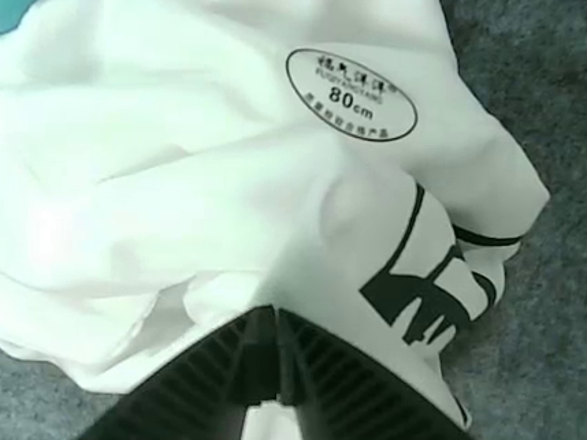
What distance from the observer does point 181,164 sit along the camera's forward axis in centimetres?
13.5

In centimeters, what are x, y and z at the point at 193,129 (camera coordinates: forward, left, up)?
(13.5, 2.2, 2.0)

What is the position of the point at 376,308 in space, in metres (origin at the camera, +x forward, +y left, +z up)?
(0.140, -0.019, -0.020)

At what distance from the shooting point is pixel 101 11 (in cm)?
14.8

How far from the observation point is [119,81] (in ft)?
0.47

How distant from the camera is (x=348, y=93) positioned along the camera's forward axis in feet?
0.45

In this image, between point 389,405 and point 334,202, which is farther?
point 334,202

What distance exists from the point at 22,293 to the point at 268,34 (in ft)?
0.31

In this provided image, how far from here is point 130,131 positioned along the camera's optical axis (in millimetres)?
139

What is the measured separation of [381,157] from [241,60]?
0.04 m

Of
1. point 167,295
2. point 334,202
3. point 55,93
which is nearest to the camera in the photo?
point 334,202

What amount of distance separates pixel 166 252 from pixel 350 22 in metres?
0.08

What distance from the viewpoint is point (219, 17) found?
14.0cm

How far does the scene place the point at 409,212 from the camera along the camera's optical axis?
0.438 ft

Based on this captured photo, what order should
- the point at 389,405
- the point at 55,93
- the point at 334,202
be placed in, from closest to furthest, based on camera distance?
1. the point at 389,405
2. the point at 334,202
3. the point at 55,93

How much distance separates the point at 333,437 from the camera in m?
0.09

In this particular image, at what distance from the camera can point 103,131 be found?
5.51 inches

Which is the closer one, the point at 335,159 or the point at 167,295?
the point at 335,159

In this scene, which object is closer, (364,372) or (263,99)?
(364,372)

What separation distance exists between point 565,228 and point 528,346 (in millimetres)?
43

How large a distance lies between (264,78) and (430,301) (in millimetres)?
66

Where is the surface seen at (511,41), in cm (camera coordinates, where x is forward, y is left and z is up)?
(18.5, -6.6, 5.4)

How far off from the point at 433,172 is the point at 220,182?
5.1 cm
